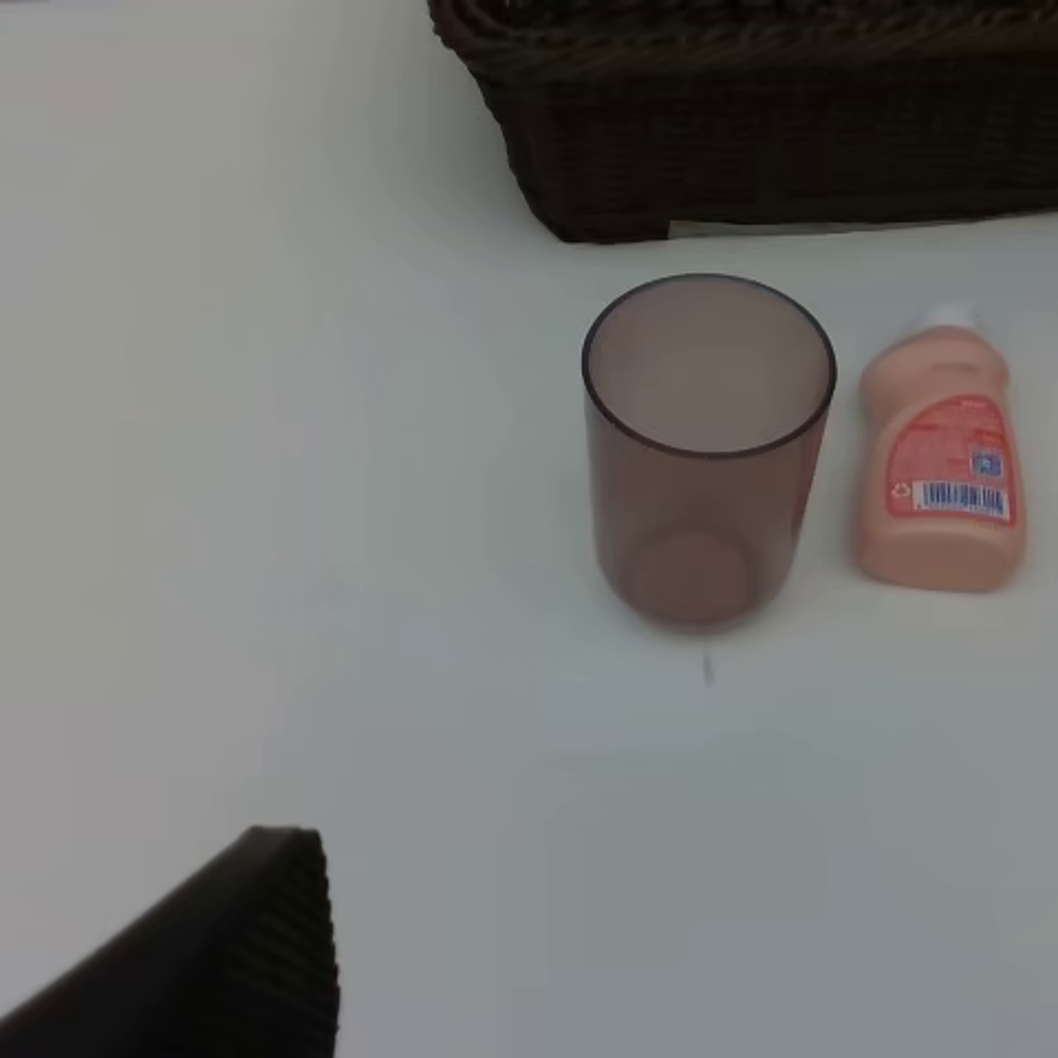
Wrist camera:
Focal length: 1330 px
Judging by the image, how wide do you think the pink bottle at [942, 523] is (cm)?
Around 4.6 centimetres, I'd say.

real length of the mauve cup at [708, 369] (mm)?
I make the mauve cup at [708, 369] about 109 millimetres.

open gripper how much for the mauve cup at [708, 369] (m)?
I'd put it at 0.061 metres.

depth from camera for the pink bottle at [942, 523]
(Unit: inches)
Maybe 16.3 inches.

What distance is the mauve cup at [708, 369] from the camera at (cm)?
About 37.6 centimetres from the camera.

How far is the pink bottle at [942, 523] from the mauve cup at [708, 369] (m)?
Close to 0.093 metres.

